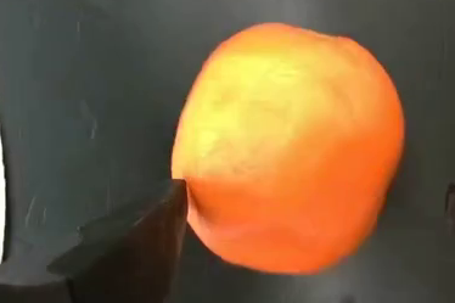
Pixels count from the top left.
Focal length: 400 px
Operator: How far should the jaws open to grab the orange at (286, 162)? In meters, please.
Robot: 0.060 meters
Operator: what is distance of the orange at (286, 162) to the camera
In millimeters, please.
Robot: 94 millimeters
